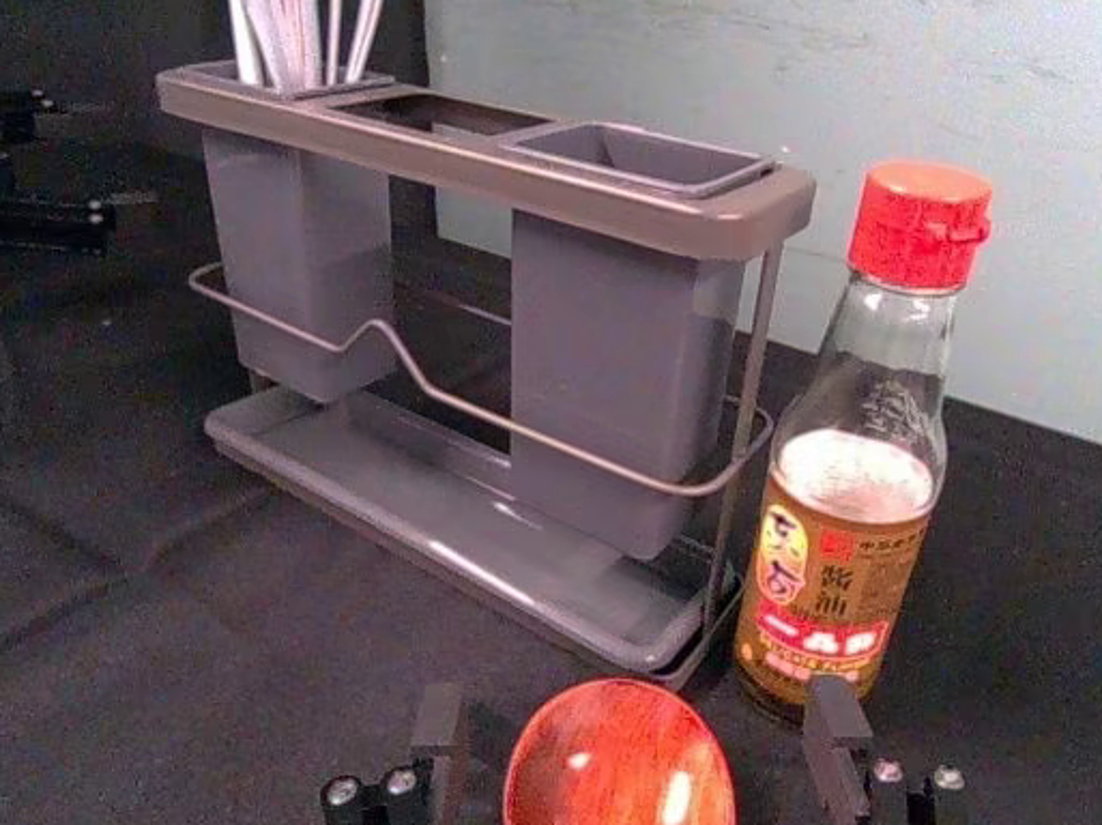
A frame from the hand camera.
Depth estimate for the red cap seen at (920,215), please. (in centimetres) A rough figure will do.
~19cm
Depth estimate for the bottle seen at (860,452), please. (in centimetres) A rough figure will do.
~22cm
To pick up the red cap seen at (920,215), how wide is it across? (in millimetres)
~28mm
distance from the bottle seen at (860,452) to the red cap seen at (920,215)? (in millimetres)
~63mm
